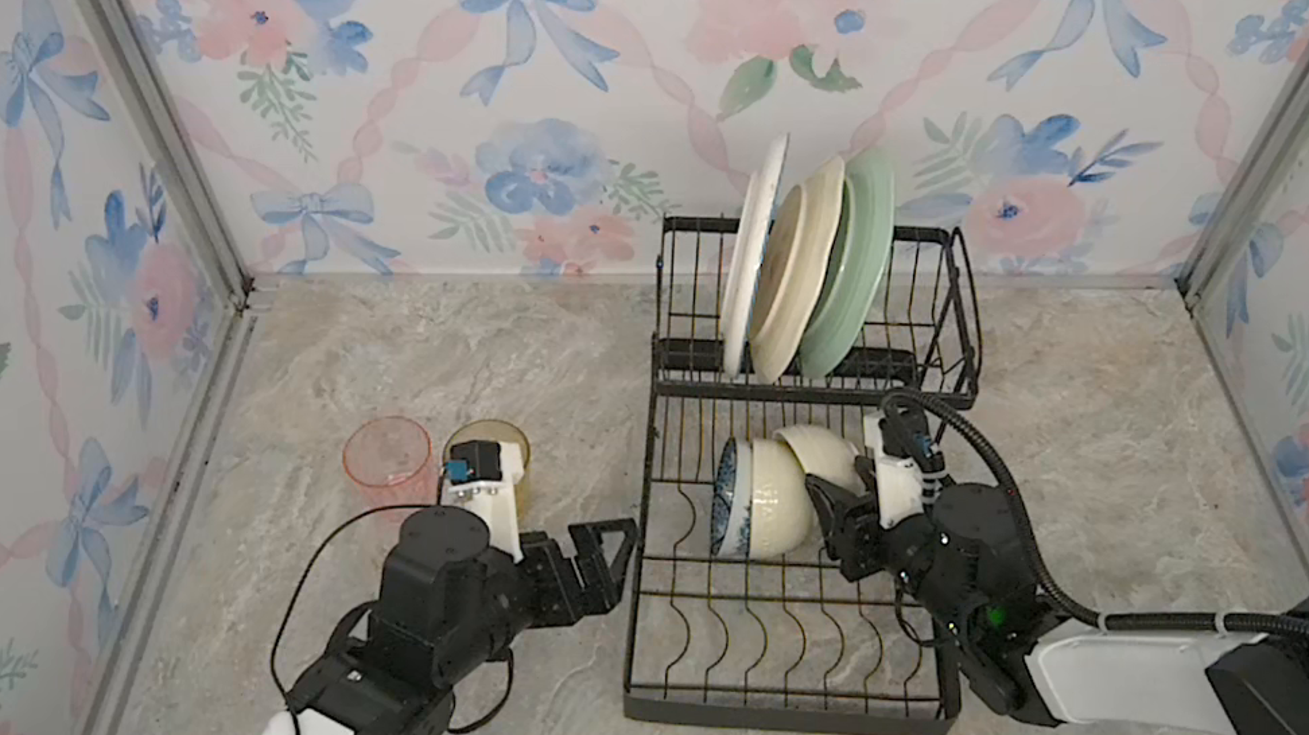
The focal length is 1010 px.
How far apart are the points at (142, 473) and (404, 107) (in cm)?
47.9
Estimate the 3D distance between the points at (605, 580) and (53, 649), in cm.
54.5
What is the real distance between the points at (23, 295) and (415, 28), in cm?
43.9
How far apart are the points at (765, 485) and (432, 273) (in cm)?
56.1
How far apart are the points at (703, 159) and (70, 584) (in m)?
0.767
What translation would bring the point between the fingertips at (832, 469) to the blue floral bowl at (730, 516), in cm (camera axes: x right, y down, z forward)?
-9.4, 4.2, -0.9
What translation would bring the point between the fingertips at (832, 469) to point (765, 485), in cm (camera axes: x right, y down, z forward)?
-6.2, 1.4, -1.2
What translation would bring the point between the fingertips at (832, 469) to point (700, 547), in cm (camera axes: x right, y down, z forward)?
-11.7, 8.3, 7.3
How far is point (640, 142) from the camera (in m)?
1.113
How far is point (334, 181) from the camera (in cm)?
115.8
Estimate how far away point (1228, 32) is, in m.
1.018
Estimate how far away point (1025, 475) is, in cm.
105.6
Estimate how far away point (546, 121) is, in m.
1.096
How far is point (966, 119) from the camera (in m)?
1.100
